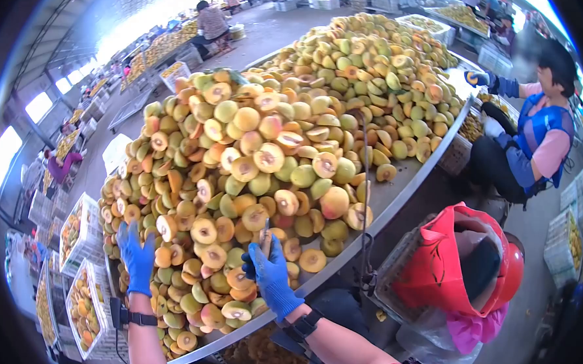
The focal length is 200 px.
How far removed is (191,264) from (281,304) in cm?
28.2

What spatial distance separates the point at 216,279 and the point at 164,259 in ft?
0.576

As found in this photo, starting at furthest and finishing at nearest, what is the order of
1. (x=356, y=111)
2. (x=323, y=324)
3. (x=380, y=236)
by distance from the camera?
(x=380, y=236), (x=356, y=111), (x=323, y=324)

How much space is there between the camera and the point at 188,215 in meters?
0.488

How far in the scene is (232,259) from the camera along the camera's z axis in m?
0.453

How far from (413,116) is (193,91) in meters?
0.725

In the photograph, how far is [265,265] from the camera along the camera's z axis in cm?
33.7

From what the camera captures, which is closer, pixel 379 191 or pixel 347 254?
pixel 347 254

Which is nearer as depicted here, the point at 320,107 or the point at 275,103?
the point at 275,103

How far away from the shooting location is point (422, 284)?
373mm

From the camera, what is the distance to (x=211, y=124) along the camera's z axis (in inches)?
18.40

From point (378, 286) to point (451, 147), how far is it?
2.696ft

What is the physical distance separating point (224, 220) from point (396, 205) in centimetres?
43.0

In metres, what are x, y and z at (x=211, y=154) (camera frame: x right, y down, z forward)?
(-0.220, -0.076, 0.520)

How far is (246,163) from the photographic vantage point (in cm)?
46.9

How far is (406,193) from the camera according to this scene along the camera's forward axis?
46.2 centimetres

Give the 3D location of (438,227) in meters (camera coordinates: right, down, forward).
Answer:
(0.350, 0.111, 0.377)

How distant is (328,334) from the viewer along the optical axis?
262 mm

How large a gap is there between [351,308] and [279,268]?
179 mm

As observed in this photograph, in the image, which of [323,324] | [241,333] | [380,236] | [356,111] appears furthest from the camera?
[380,236]

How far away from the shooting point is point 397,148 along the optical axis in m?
0.555

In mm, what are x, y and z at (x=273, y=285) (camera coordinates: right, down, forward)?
(-32, 180, 318)
